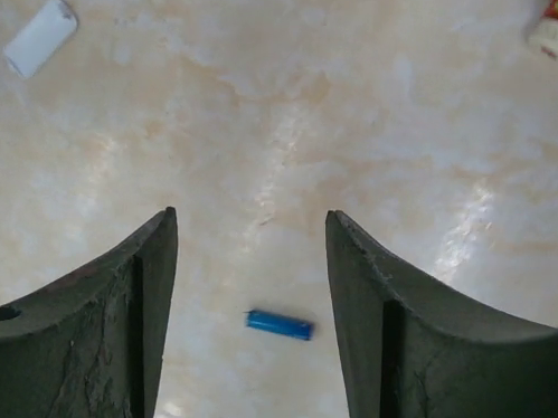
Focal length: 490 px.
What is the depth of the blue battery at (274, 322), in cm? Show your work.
True span ≈ 4.4 cm
Endpoints: (246, 316), (313, 332)
Apparent span = sqrt((313 - 246)^2 + (332 - 316)^2) = 69 px
Distance from the camera = focal length * true span / apparent span = 490 * 4.4 / 69 = 31.2 cm
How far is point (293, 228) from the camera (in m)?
0.31
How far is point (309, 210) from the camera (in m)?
0.31
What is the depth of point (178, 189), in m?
0.33
